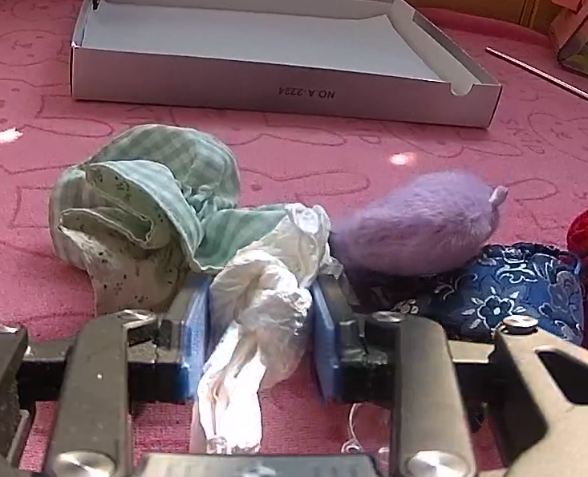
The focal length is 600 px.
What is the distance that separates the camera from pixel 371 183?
335mm

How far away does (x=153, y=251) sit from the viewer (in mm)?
195

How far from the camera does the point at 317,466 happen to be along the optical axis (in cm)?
6.6

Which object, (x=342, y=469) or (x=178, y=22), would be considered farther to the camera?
(x=178, y=22)

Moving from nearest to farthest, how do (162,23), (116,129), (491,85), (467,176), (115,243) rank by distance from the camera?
(115,243) < (467,176) < (116,129) < (491,85) < (162,23)

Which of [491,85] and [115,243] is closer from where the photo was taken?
[115,243]

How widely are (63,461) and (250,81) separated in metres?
0.328

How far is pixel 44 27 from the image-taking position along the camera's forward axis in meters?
0.450

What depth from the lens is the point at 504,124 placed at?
447 millimetres

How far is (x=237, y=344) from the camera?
5.41 inches

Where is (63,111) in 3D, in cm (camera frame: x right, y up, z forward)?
(-14.0, 7.5, 34.1)

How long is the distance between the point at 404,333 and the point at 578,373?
0.031 m

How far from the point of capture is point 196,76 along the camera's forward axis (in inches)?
14.09

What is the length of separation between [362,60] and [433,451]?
1.515 feet

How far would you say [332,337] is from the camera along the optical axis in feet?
0.385

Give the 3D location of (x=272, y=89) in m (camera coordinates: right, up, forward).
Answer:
(-0.014, 0.094, 0.373)

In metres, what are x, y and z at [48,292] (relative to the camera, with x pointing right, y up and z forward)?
(-0.097, -0.024, 0.225)

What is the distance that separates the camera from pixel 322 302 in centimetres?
13.5

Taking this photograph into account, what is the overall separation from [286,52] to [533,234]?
261mm

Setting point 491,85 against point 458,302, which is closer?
point 458,302

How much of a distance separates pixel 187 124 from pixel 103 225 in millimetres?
174

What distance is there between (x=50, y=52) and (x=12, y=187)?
0.181 m

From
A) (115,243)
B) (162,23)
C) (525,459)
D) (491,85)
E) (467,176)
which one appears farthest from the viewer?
(162,23)
